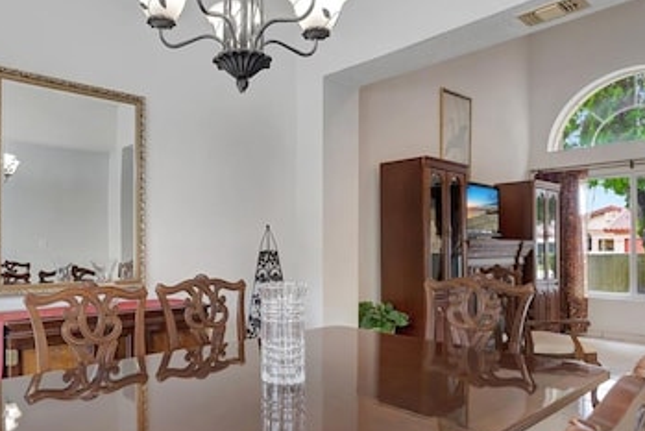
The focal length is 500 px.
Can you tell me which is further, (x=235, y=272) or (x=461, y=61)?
(x=461, y=61)

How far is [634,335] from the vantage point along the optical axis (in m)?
6.53

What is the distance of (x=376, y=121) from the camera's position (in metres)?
4.82

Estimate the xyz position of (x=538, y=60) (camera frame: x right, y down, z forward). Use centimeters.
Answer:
(277, -205, 729)

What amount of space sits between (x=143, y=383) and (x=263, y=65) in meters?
1.20

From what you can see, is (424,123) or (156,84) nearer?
(156,84)

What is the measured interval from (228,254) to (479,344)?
190 cm

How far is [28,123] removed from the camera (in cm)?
252

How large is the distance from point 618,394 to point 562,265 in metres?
6.72

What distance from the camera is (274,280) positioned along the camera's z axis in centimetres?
342

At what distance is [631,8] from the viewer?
21.8 ft

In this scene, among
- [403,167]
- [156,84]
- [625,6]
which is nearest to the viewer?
[156,84]

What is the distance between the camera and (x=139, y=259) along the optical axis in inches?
115

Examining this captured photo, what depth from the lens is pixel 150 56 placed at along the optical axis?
3.07m

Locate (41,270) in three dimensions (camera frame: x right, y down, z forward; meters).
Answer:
(-1.56, 0.31, 2.53)

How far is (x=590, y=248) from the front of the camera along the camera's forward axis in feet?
23.1

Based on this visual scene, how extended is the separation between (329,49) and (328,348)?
8.05 feet

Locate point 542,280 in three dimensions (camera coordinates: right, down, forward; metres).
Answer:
(2.47, 0.76, 6.31)

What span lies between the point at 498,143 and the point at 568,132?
116cm

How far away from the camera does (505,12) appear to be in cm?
285

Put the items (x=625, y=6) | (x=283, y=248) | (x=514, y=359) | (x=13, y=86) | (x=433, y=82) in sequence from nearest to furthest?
(x=514, y=359), (x=13, y=86), (x=283, y=248), (x=433, y=82), (x=625, y=6)

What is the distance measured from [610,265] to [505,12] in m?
5.09

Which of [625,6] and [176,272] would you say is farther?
[625,6]
